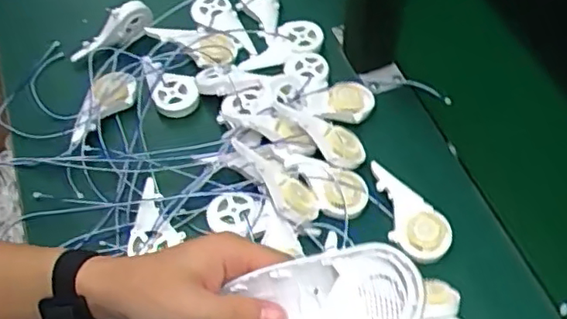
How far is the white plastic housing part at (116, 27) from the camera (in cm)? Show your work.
Edge pixels: (70, 56), (153, 13)
Actual size ≈ 9.7 cm
Size in the image = √((153 − 70)² + (56 − 13)²) = 93 px
Focal length ≈ 610 px
Depth = focal length × actual size / size in the image = 610 × 9.7 / 93 = 63.6 cm
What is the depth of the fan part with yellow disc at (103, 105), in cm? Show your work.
Edge pixels: (72, 132), (136, 85)
Actual size ≈ 7.7 cm
Size in the image = √((136 − 72)² + (132 − 85)²) = 79 px
Depth = focal length × actual size / size in the image = 610 × 7.7 / 79 = 59.5 cm
